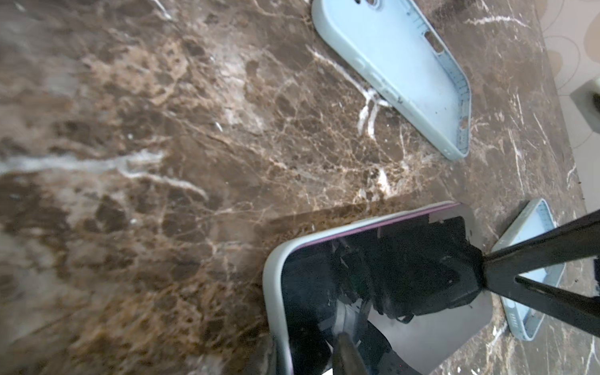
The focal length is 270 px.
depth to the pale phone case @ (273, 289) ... 0.091 m
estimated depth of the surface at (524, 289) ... 0.148 m
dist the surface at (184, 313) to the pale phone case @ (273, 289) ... 0.029 m
